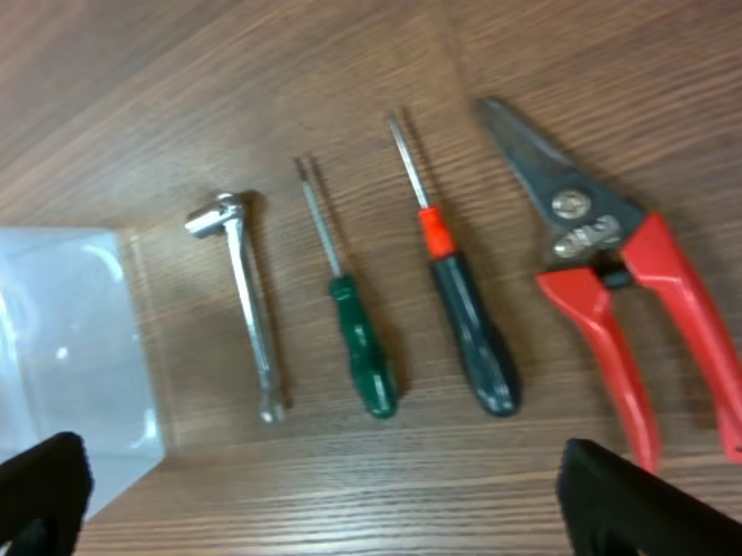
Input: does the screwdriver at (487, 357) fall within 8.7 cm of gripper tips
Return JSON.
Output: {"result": false}
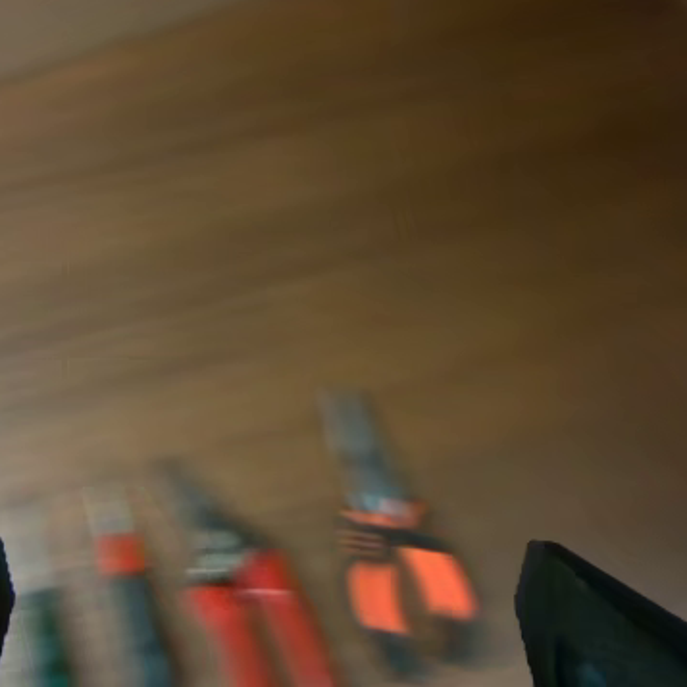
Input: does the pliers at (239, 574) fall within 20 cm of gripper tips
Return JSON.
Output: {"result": false}
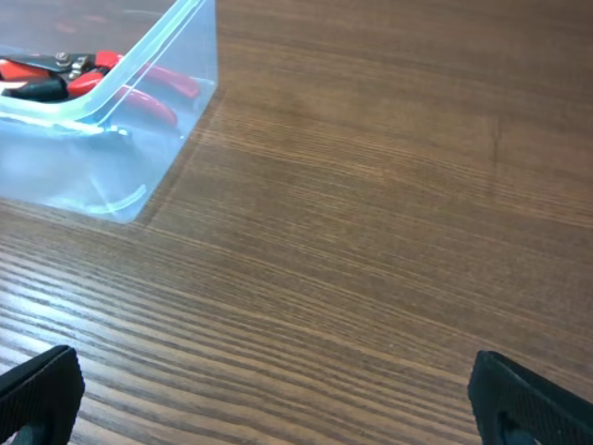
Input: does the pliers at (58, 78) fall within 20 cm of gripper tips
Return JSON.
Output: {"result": false}
